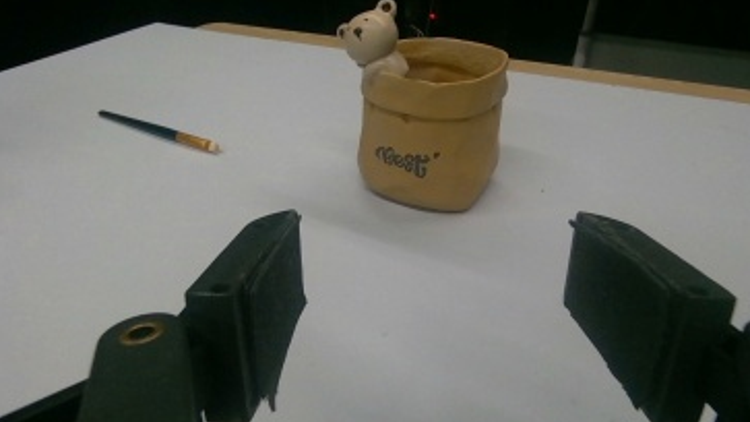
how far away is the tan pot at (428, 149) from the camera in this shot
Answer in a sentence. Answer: The tan pot at (428, 149) has a depth from the camera of 231 millimeters.
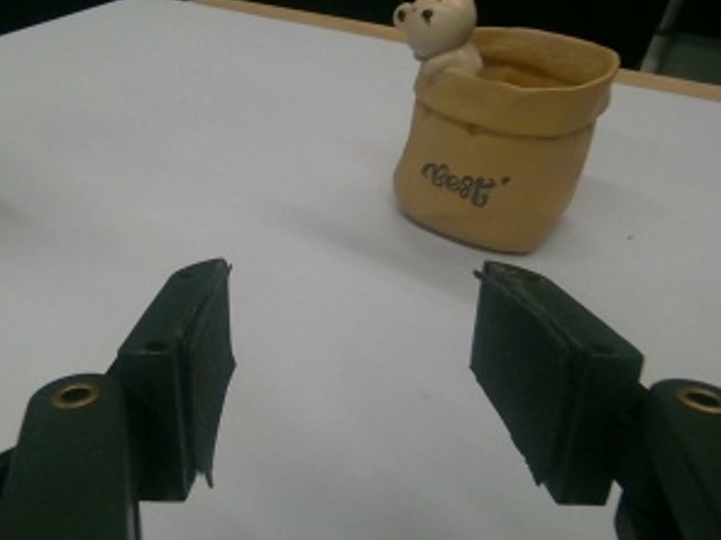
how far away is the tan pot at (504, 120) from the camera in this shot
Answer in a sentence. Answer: The tan pot at (504, 120) has a depth from the camera of 201 millimeters.
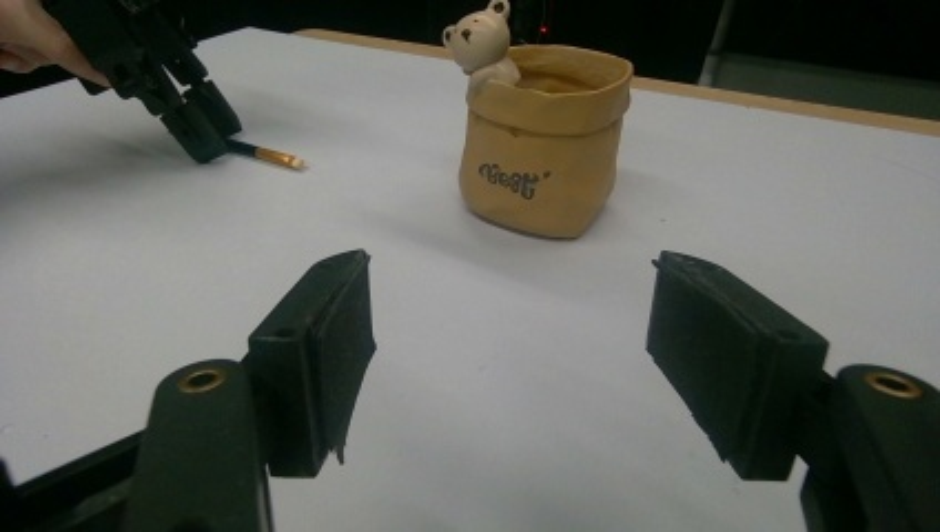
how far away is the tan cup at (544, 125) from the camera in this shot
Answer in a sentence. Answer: The tan cup at (544, 125) has a depth from the camera of 210 millimeters.
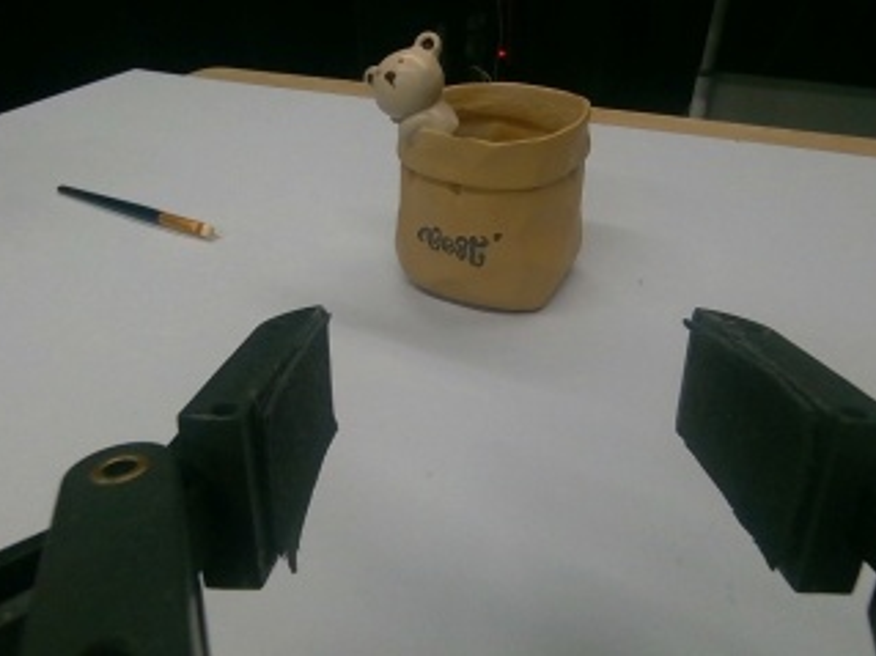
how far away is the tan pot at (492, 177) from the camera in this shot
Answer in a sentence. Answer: The tan pot at (492, 177) has a depth from the camera of 219 millimeters.
